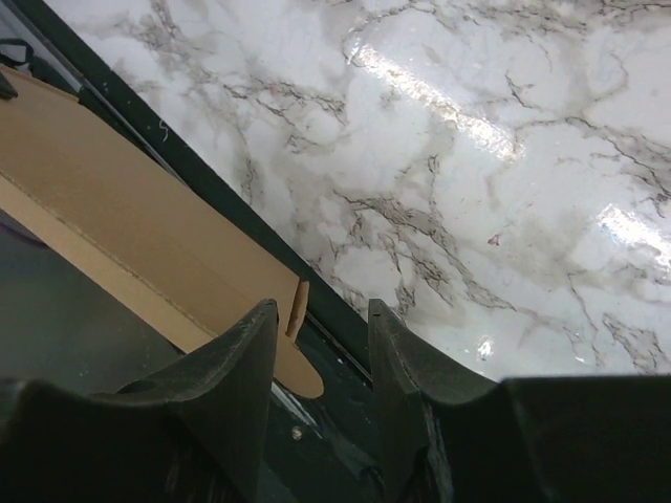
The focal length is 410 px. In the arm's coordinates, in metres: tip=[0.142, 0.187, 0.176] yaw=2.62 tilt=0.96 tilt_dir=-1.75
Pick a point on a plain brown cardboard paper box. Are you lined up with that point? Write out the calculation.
Plain brown cardboard paper box: at (85, 191)
Going straight down, the gripper lands at: (428, 282)
Offset right in the picture ≈ -0.097 m
Offset up in the picture ≈ 0.047 m
Picture right, in the arm's axes = (cos(yaw), sin(yaw)) = (cos(2.62), sin(2.62)) = (-0.867, 0.498)
Picture up, in the arm's axes = (-sin(yaw), cos(yaw)) = (-0.498, -0.867)
Move = offset right × picture right + offset up × picture up = -0.097 × (-0.867, 0.498) + 0.047 × (-0.498, -0.867) = (0.061, -0.089) m
Target = tip + move = (0.142, 0.187) + (0.061, -0.089) = (0.203, 0.098) m
Distance to move = √(0.061² + (-0.089)²) = 0.108 m
Lined up (within 0.02 m)? 0.108 ≥ 0.02, so no
